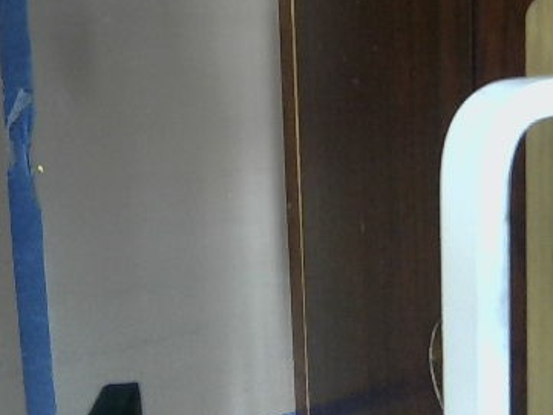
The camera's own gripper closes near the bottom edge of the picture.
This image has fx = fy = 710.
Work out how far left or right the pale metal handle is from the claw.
Right: 0.9 in
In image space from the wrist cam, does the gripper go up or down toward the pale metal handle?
Up
